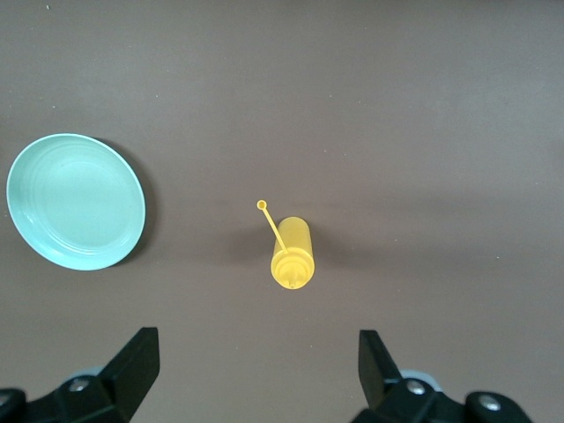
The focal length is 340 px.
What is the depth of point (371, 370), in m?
0.126
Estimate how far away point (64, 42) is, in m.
0.454
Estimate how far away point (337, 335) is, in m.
0.540
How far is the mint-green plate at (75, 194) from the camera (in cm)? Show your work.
True span ≈ 19.8 cm
Edges: (24, 149), (128, 253)
Span in the image = √((128 − 24)² + (253 − 149)²) = 147 px
Depth = focal length × true span ÷ span in the image = 340 × 19.8 ÷ 147 = 45.8 cm
